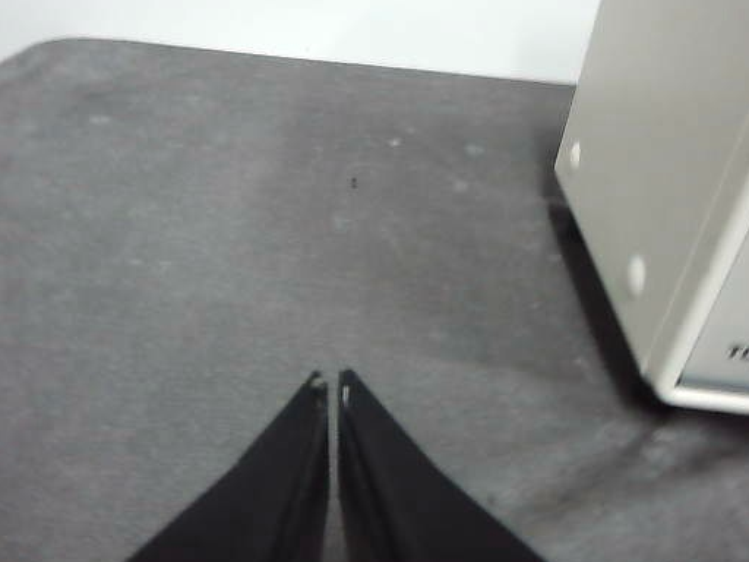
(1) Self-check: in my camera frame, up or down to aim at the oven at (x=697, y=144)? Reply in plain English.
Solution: Going by the hand-eye camera, the hand must shift toward the oven at (x=697, y=144) up.
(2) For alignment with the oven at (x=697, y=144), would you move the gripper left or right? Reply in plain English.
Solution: With the gripper as reference, the oven at (x=697, y=144) sits to the right.
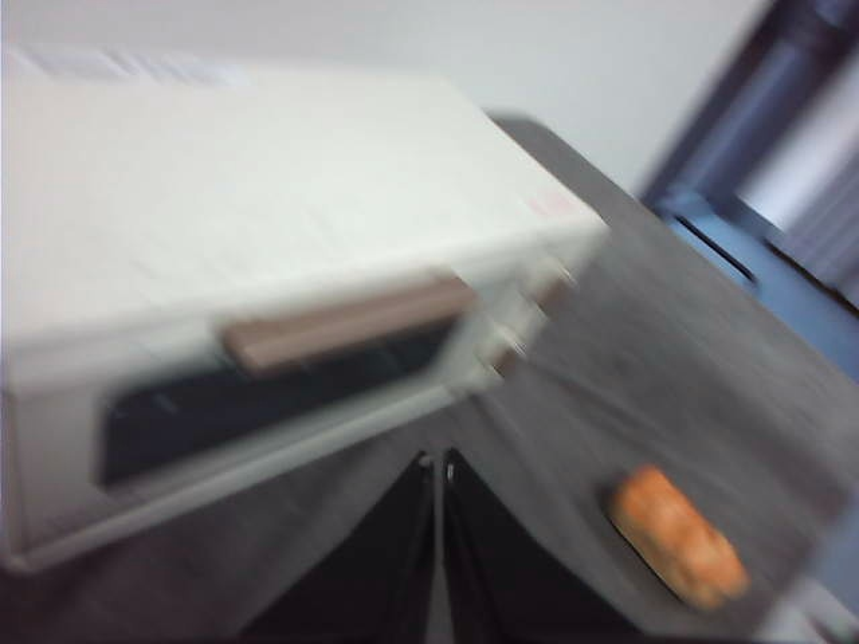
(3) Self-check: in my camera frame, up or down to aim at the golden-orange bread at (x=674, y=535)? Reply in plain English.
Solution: Going by the hand-eye camera, the hand must shift toward the golden-orange bread at (x=674, y=535) down.
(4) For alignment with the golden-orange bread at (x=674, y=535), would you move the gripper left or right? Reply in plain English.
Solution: With the gripper as reference, the golden-orange bread at (x=674, y=535) sits to the right.
